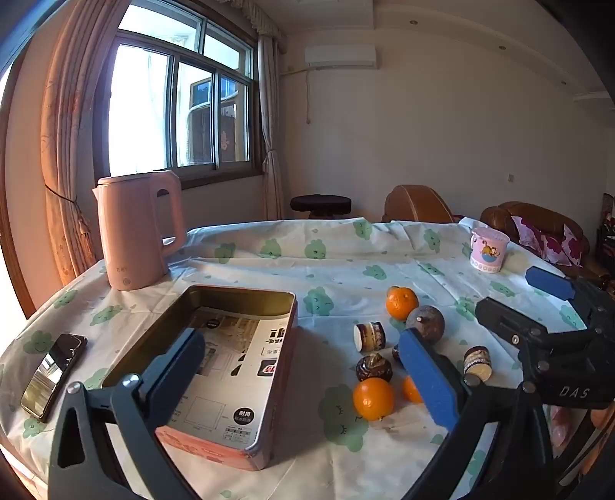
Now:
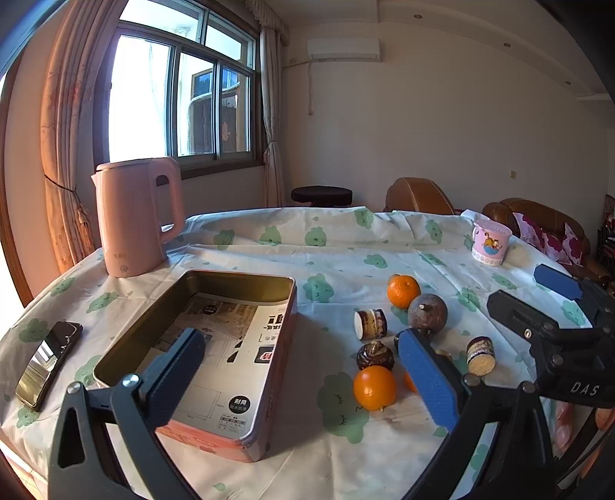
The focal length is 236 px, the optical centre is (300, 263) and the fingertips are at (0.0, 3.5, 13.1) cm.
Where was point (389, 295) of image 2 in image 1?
[387, 307]
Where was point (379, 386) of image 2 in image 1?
[378, 397]
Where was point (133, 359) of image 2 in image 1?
[137, 368]
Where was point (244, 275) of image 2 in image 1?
[246, 290]
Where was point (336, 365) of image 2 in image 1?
[337, 377]
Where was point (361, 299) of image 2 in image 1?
[361, 312]
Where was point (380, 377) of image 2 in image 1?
[379, 388]
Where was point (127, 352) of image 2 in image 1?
[133, 365]
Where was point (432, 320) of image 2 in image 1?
[430, 331]
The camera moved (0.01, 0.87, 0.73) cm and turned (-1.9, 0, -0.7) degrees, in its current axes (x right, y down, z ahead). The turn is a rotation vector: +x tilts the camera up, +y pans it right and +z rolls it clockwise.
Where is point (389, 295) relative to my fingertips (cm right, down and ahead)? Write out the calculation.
Match in image 1: (387, 307)
Lens distortion: small
Without the rotation = (387, 307) rotated by (1.9, 0, 0.7) degrees = (386, 300)
Shift in y = 300 - 295 = 5 px, too small to triangulate
Depth by eye: about 29.5 cm
Right of the camera: about 11.7 cm
Down from the camera: about 4.3 cm
Offset = (right, down, depth) - fingertips = (11.7, 4.3, 29.5) - (0.0, 3.5, 13.1) = (11.7, 0.8, 16.4) cm
Between the fingers? no
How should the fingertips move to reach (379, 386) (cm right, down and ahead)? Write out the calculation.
Match in image 1: (378, 397)
Lens distortion: too large to triangulate
Depth by eye: about 15.8 cm
Right of the camera: about 6.1 cm
Down from the camera: about 9.6 cm
Offset = (right, down, depth) - fingertips = (6.1, 9.6, 15.8) - (0.0, 3.5, 13.1) = (6.1, 6.1, 2.7) cm
Between the fingers? no
